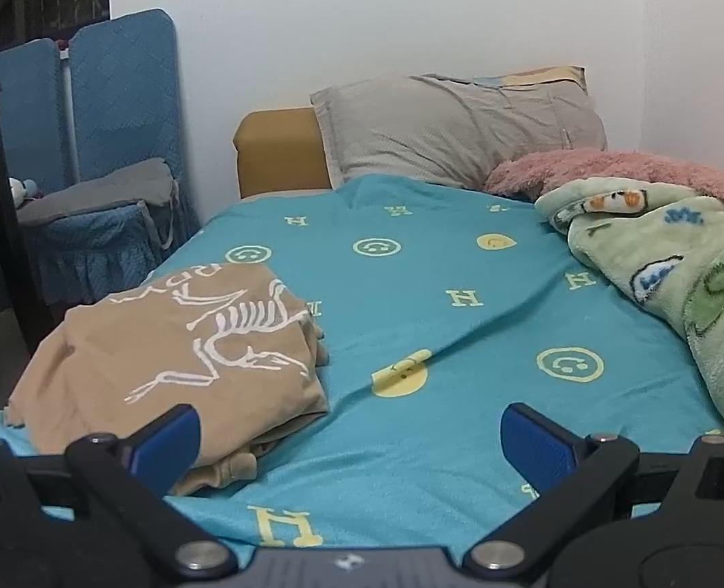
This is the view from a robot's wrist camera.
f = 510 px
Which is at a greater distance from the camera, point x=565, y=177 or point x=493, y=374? Point x=565, y=177
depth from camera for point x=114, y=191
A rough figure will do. 112 centimeters
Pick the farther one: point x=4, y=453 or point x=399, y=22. Point x=399, y=22
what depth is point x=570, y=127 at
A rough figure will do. 105 centimeters
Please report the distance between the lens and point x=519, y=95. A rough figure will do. 106 centimeters
